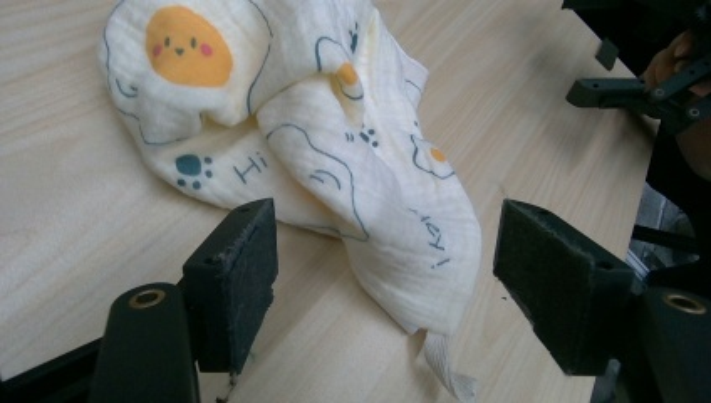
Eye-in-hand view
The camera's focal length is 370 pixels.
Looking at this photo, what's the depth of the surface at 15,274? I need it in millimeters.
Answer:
117 mm.
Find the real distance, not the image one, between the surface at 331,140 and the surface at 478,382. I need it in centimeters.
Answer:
Around 13.4 cm, point to point.
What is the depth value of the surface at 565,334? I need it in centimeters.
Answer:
About 7.4 cm from the camera.
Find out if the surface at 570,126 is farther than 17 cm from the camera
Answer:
Yes
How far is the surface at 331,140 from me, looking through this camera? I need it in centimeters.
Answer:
Around 13.0 cm.
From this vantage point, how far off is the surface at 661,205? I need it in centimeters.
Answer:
Roughly 133.5 cm.
